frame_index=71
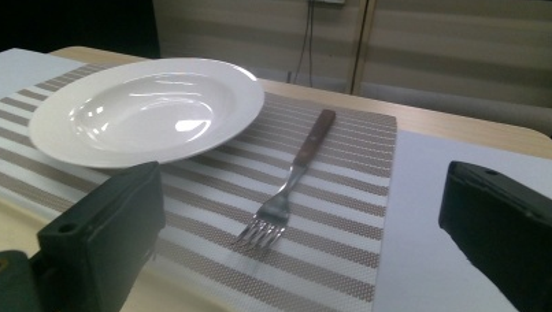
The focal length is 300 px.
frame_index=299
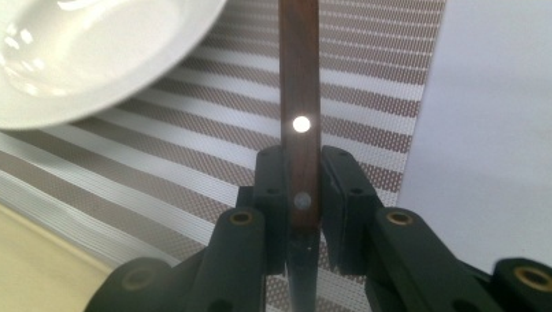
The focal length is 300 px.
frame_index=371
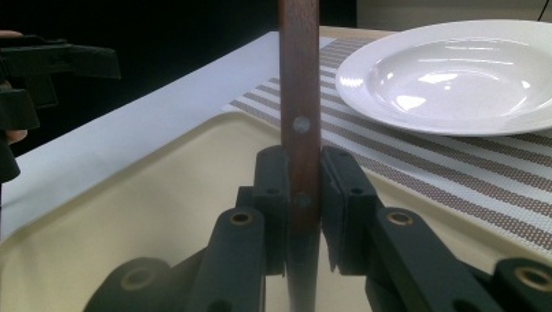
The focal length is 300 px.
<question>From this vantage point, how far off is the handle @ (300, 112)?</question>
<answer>89 millimeters</answer>
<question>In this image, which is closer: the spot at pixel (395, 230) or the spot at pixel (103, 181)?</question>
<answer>The spot at pixel (395, 230)</answer>
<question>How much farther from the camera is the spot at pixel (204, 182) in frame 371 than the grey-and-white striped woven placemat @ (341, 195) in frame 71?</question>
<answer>36 millimeters</answer>
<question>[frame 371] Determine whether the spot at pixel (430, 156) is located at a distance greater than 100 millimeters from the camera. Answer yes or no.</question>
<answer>Yes</answer>
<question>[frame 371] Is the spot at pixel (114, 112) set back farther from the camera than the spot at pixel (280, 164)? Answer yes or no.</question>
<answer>Yes</answer>
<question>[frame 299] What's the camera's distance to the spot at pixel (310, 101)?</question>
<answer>90 millimeters</answer>
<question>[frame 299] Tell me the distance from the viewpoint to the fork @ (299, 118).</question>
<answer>89 millimeters</answer>
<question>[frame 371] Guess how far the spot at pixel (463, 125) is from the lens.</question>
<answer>209 millimeters</answer>
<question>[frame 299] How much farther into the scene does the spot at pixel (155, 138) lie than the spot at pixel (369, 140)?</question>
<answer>25 millimeters</answer>
